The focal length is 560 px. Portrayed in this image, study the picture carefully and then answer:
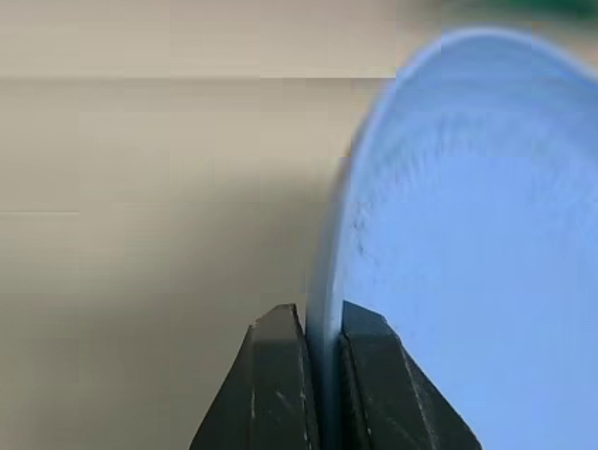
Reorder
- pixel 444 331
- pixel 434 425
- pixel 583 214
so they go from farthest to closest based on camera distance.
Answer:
pixel 583 214
pixel 444 331
pixel 434 425

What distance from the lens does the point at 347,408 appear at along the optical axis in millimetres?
70

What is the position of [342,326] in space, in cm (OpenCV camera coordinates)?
(0.6, 1.5, 8.0)

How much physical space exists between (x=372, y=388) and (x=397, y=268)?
65 mm

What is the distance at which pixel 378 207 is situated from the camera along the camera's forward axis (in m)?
0.133

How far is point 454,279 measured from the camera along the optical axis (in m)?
0.142

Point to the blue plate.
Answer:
[515,329]

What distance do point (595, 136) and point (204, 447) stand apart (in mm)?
181

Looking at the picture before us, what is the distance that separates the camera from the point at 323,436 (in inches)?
2.93

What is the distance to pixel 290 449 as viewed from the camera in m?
0.061

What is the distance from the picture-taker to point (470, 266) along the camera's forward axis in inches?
5.79

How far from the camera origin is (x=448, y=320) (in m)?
0.136

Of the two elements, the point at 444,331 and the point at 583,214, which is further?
the point at 583,214

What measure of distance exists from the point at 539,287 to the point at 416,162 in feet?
0.182

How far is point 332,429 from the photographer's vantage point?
73mm

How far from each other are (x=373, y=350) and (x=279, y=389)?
0.047ft

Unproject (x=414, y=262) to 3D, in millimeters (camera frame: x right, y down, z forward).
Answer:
(27, 9, 135)
